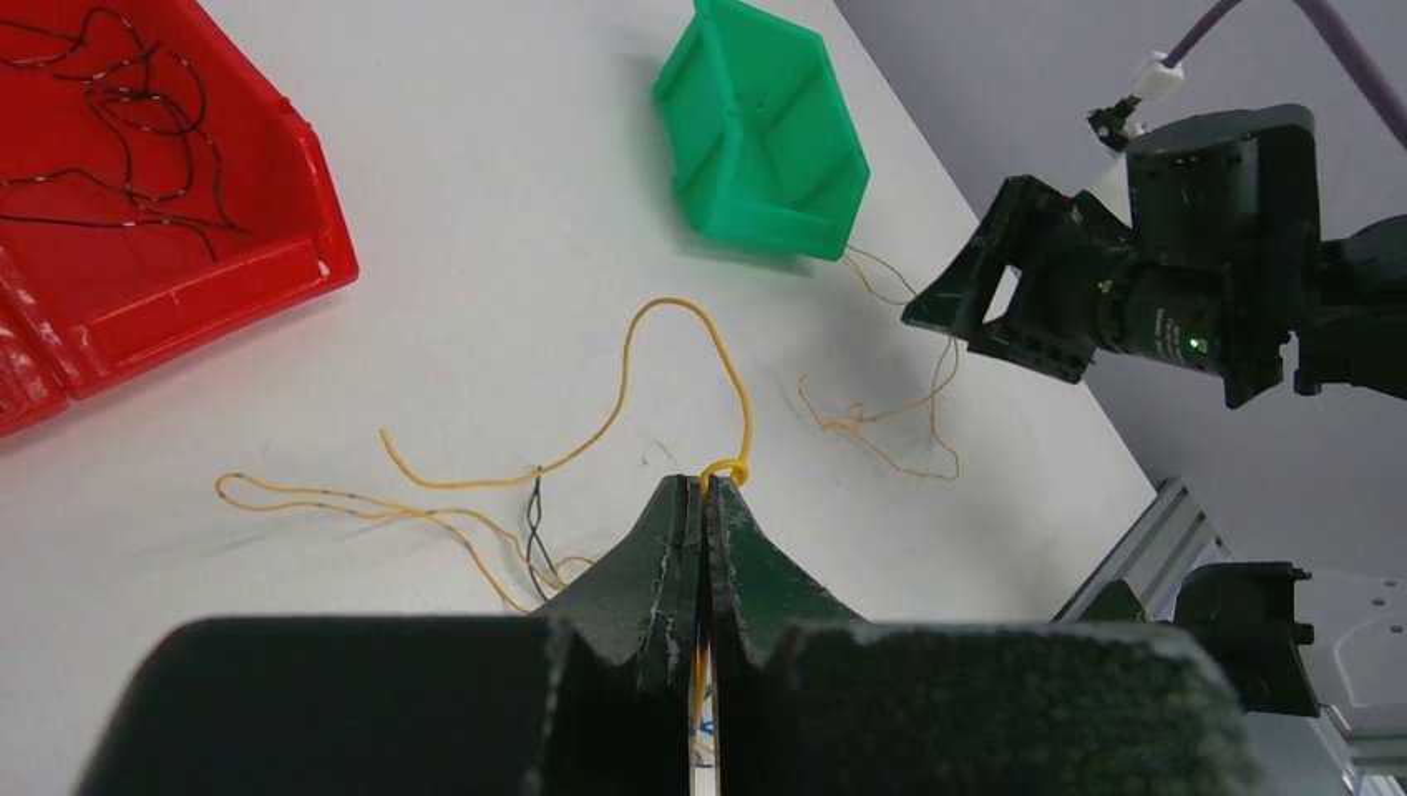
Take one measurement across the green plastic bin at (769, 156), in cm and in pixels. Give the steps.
Real size ≈ 16.7 cm
Edge pixels: (656, 97), (868, 168)
Size in the image = √((868 − 656)² + (168 − 97)²) = 224 px
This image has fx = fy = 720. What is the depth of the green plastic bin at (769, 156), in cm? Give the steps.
Distance = focal length × real size ÷ size in the image = 720 × 16.7 ÷ 224 = 53.7 cm
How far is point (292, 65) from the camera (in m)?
0.40
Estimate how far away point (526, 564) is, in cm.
34.5
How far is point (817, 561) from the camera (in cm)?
43.8
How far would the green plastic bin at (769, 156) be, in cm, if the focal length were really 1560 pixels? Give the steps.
Distance = focal length × real size ÷ size in the image = 1560 × 16.7 ÷ 224 = 116.3 cm
